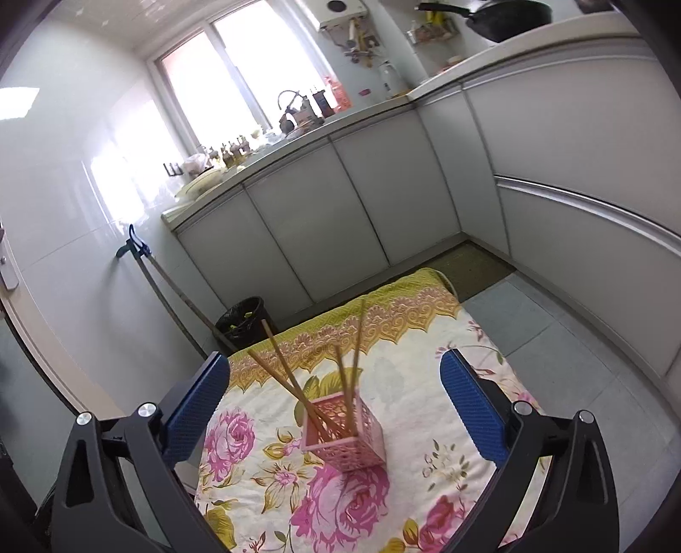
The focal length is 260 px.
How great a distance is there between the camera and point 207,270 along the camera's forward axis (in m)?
1.13

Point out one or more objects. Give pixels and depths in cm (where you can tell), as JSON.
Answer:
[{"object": "holder", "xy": [345, 434]}, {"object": "cloth", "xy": [409, 383], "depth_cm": 38.8}, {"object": "chopsticks", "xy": [301, 396], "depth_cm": 31.3}]

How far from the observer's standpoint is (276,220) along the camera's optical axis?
1.07 metres

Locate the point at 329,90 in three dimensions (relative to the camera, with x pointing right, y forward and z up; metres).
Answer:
(-0.041, 1.334, 1.197)

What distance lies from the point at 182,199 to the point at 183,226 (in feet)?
0.78

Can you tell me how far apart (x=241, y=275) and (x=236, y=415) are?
2.551ft

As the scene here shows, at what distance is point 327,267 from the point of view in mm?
1186

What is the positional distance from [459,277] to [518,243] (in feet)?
1.11

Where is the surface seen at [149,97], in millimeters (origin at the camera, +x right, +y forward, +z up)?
(-1315, 1140, 1294)

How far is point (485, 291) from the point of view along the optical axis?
892 millimetres

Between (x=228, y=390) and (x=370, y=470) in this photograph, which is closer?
(x=370, y=470)

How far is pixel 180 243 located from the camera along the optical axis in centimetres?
105.9

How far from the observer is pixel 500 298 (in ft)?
2.70

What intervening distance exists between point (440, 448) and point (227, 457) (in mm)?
386

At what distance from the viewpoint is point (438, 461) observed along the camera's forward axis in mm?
256

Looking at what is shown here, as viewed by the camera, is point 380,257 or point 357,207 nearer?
point 357,207

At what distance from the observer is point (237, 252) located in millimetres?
1109

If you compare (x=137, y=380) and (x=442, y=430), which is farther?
(x=137, y=380)
